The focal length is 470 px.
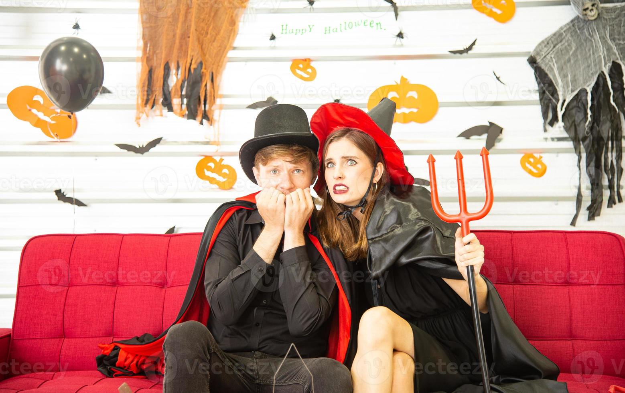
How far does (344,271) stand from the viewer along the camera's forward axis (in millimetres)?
2107

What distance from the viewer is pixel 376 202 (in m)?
2.16

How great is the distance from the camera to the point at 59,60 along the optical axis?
8.67 feet

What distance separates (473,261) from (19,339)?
224 centimetres

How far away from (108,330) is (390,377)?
154 cm

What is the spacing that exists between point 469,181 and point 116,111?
231 cm

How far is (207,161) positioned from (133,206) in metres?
0.56

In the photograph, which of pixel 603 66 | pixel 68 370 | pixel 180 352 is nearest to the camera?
pixel 180 352

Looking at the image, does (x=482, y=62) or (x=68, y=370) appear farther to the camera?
(x=482, y=62)

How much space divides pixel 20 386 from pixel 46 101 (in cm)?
185

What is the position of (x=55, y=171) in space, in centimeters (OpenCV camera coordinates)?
(-167, -17, 305)

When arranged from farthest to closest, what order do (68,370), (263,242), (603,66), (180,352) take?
(603,66), (68,370), (263,242), (180,352)

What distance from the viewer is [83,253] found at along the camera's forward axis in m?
2.54

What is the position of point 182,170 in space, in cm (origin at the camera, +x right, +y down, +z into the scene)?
(-84, -17, 304)

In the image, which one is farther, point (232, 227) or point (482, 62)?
point (482, 62)

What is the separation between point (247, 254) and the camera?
83.1 inches

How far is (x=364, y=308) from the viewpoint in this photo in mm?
2283

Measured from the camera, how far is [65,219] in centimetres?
305

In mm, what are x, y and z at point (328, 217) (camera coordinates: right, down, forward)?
(78, 105, 2299)

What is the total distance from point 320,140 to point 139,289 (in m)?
1.24

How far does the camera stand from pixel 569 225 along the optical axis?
9.41ft

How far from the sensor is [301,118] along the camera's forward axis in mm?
2312

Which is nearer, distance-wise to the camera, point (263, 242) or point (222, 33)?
point (263, 242)
